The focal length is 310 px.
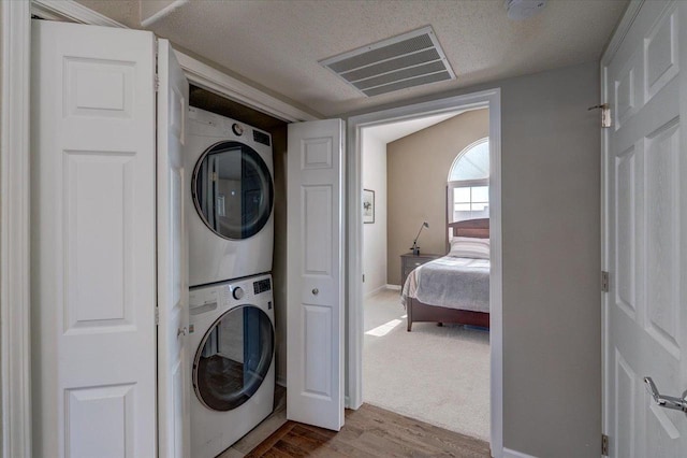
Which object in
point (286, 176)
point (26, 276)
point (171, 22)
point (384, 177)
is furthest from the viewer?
point (384, 177)

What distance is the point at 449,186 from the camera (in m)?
6.09

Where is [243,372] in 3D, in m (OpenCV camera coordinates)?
(-0.66, 0.94, 2.06)

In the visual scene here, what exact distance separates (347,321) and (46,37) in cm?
215

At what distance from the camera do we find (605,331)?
1.53 metres

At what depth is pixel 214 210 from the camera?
1861 millimetres

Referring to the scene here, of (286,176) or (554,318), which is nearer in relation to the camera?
(554,318)

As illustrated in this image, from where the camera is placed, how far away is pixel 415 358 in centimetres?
327

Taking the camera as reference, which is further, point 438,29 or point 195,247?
point 195,247

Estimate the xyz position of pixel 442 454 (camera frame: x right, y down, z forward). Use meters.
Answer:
(0.60, 1.35, 1.89)

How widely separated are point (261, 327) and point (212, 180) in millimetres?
1058

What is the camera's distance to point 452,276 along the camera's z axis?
150 inches

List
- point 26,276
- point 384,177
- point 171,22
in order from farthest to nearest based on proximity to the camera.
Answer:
point 384,177 → point 171,22 → point 26,276

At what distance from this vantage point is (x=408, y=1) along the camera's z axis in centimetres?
120

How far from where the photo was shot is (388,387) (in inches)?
106

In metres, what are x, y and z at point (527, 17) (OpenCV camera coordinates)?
(0.73, -0.83, 1.24)

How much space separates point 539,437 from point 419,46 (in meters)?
2.15

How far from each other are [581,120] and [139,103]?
2.04 meters

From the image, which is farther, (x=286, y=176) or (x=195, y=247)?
(x=286, y=176)

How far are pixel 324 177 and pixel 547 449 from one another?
80.1 inches

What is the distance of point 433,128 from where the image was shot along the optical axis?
6266mm

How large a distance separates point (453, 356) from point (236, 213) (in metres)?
2.68

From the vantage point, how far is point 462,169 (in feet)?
19.8
